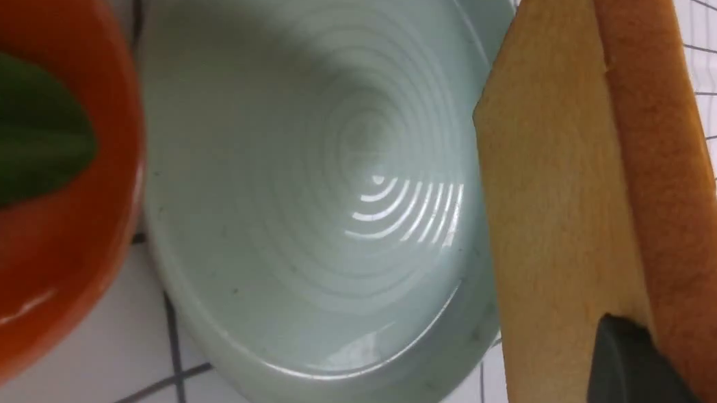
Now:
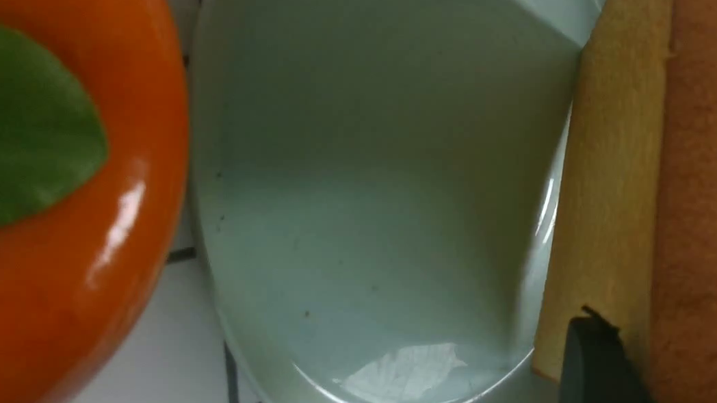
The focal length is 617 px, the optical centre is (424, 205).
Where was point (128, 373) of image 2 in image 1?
[88, 338]
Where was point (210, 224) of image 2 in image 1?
[155, 214]
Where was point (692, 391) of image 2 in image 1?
on the gripper
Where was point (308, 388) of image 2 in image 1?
[240, 355]
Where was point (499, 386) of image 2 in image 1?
[407, 357]
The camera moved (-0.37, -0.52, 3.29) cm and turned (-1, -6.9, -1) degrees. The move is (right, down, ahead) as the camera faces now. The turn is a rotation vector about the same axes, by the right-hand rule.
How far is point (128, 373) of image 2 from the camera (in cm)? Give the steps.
In image 1: (88, 338)
Lens distortion: small
With the camera's turn undone = (88, 338) rotated by (1, 6.9, 1) degrees = (178, 315)
Shift in y = 315 − 373 = -58 px
Pixels from centre = 315 − 205 = 110 px
Depth = (focal length × move down − pixels from centre × move ahead) / shift = (617 × (-0.52) − 110 × 3.29) / (-58) = (-320.84 − 361.9) / (-58) = -682.74 / (-58) = 11.8 cm
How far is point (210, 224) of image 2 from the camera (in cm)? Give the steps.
In image 1: (155, 214)
Lens distortion: small
With the camera's turn undone = (155, 214) rotated by (1, 6.9, 1) degrees = (239, 199)
Shift in x = 239 − 210 = 29 px
Pixels from centre = 239 − 424 = -185 px
Depth = (focal length × move right − pixels from centre × move ahead) / shift = (617 × (-0.37) − (-185) × 3.29) / 29 = (-228.29 − (-608.65)) / 29 = 380.36 / 29 = 13.1 cm
